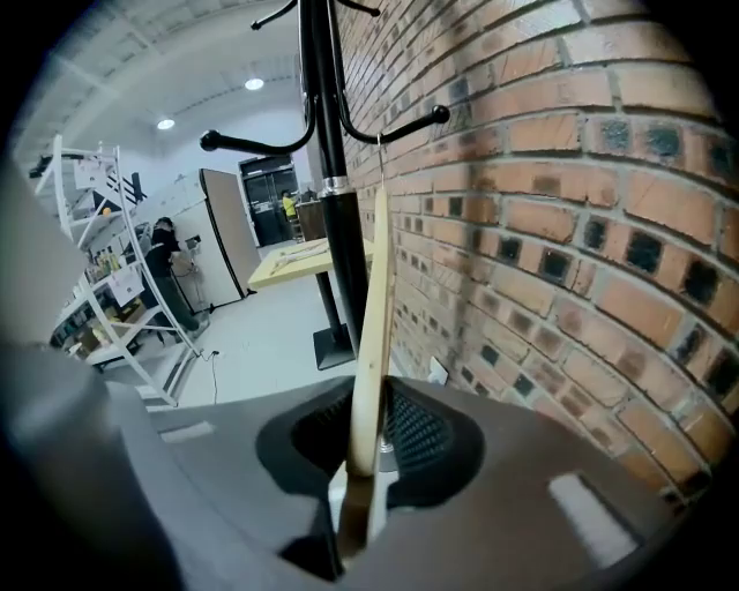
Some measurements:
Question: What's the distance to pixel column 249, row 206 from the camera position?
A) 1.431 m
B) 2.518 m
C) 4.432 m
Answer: C

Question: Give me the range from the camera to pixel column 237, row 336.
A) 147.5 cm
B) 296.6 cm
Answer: A

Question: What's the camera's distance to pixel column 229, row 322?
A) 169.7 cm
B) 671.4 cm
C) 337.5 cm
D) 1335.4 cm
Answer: A

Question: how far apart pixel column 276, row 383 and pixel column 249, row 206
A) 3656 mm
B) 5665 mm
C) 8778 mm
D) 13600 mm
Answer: B

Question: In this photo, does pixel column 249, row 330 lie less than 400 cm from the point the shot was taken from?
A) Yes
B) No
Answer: A

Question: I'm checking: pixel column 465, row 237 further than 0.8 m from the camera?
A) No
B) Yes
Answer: A

